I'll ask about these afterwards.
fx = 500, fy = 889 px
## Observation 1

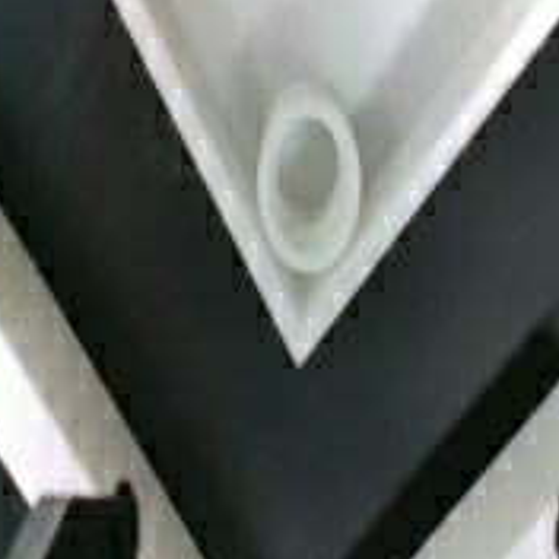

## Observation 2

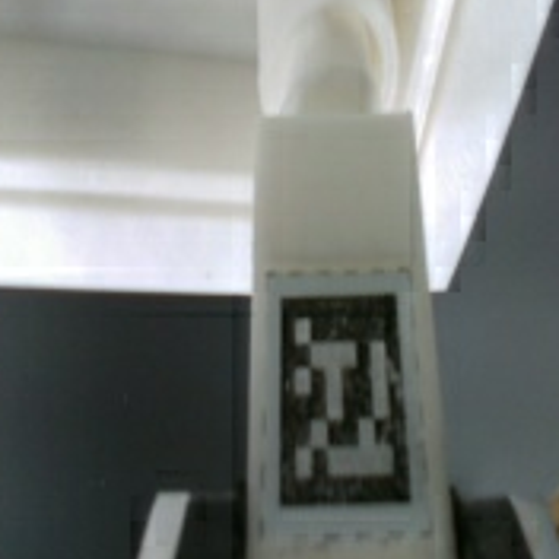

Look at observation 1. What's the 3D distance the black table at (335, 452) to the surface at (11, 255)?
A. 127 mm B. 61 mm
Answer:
A.
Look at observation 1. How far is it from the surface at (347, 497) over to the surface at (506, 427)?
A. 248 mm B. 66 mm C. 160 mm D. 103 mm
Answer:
B.
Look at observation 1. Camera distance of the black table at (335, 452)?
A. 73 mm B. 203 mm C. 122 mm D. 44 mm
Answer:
B.
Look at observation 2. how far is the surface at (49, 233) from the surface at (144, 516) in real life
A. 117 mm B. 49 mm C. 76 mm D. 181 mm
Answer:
D.
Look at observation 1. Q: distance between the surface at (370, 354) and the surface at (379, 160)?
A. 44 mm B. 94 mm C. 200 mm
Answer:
A.
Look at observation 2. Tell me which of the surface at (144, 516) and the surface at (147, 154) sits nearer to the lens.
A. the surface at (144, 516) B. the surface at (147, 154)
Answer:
B.
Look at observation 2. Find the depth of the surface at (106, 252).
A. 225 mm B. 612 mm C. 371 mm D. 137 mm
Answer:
D.
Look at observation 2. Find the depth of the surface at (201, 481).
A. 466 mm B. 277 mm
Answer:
B.
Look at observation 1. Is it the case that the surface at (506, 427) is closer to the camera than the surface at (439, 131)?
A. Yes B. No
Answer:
B.
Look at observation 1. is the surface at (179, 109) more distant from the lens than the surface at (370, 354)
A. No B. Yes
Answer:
A.
